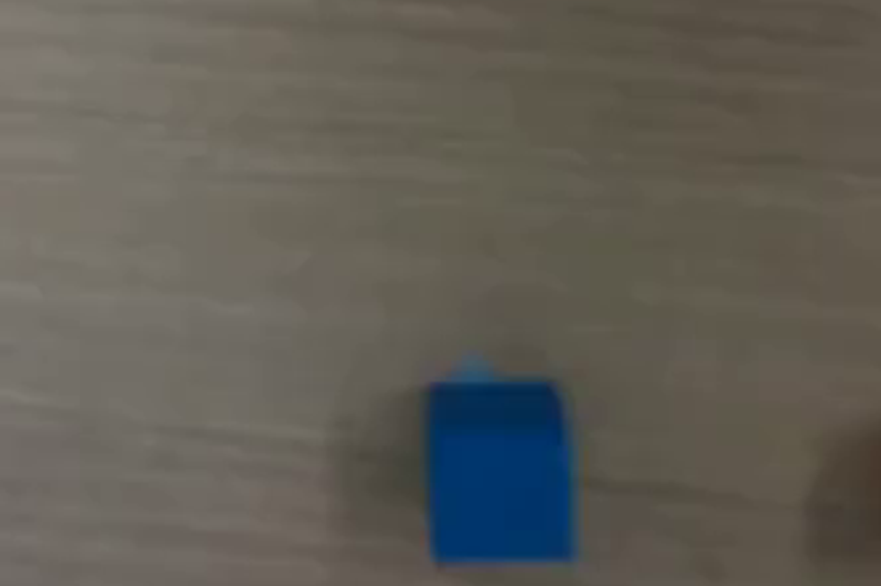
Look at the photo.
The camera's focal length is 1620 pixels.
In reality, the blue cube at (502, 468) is 25 mm wide.
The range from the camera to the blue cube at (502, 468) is 287 mm.
